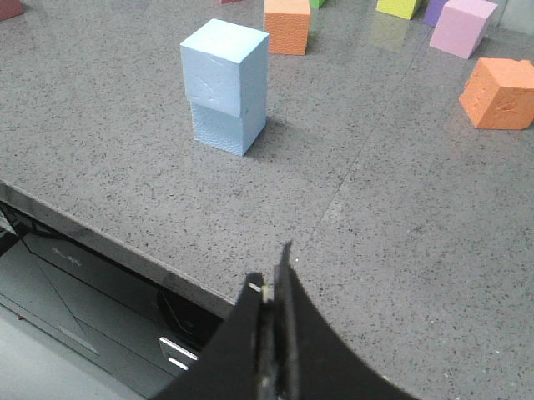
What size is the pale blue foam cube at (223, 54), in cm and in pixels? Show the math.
Physical span: about 8.3 cm
Edge pixels: (222, 112), (225, 22)
Apparent span = sqrt((225 - 222)^2 + (112 - 22)^2) = 90 px
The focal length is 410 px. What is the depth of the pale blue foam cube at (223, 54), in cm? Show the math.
Depth = focal length * physical span / apparent span = 410 * 8.3 / 90 = 37.8 cm
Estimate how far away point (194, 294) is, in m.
0.35
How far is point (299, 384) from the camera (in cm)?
6.5
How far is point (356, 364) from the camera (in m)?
0.07
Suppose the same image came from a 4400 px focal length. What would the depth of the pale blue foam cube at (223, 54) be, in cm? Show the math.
Depth = focal length * physical span / apparent span = 4400 * 8.3 / 90 = 405.8 cm
